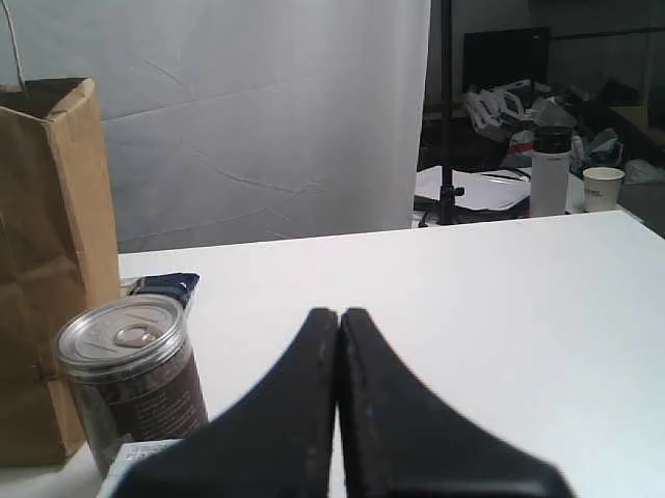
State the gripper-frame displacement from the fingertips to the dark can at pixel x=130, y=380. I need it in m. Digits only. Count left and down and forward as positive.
+0.107, +0.097, +0.129
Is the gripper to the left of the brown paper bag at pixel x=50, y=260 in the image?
No.
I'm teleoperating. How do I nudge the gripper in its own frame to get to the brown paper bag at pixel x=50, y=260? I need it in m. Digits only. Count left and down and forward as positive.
+0.194, +0.072, +0.230
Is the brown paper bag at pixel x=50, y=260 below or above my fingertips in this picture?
Above.
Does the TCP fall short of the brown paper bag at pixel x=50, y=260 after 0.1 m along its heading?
Yes.
